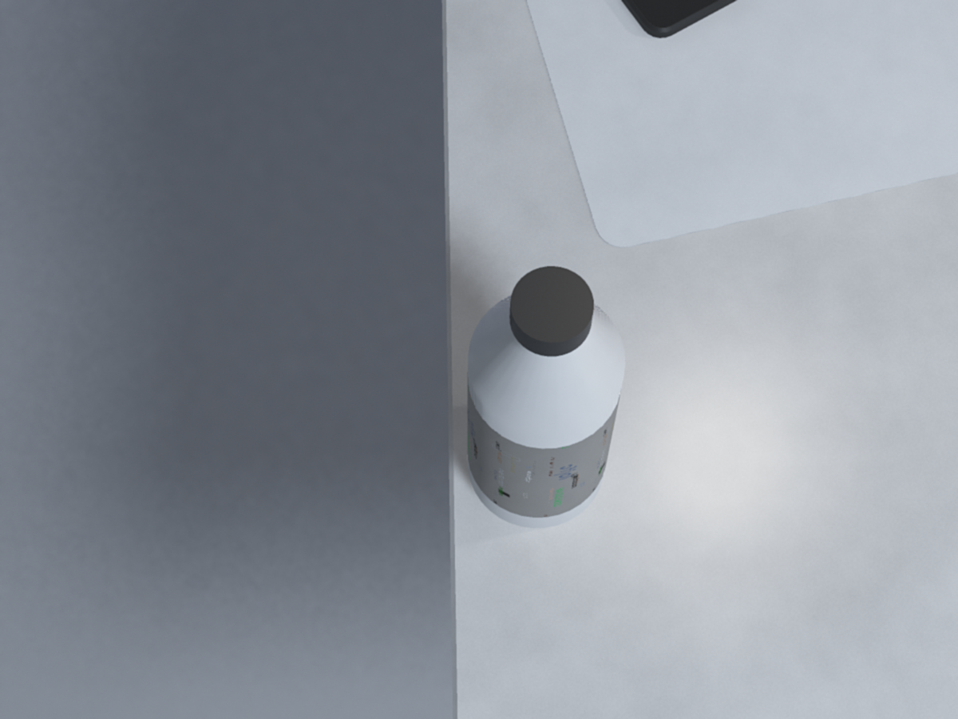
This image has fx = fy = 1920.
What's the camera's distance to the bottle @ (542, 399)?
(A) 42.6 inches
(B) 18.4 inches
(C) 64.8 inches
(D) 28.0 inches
(D)
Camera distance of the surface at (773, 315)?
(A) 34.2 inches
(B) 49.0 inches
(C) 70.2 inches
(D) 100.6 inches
(A)
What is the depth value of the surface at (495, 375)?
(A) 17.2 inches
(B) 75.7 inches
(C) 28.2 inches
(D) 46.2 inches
(C)
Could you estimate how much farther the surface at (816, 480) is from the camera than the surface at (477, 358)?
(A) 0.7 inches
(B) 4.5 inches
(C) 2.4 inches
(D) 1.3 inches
(B)
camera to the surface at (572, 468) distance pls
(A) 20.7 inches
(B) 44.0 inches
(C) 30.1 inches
(C)
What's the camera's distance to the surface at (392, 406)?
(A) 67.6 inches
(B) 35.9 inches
(A)
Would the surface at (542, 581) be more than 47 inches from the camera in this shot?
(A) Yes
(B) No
(B)
